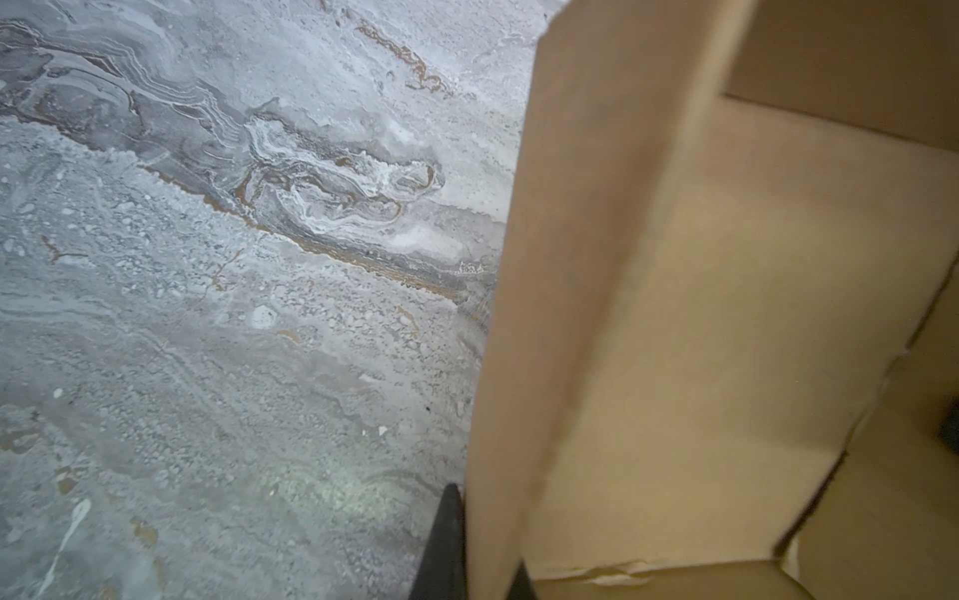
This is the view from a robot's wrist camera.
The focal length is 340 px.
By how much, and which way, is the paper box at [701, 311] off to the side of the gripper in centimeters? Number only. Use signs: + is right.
+9.0
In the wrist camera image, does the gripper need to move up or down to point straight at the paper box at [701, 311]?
up
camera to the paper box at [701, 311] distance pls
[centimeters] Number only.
13.2
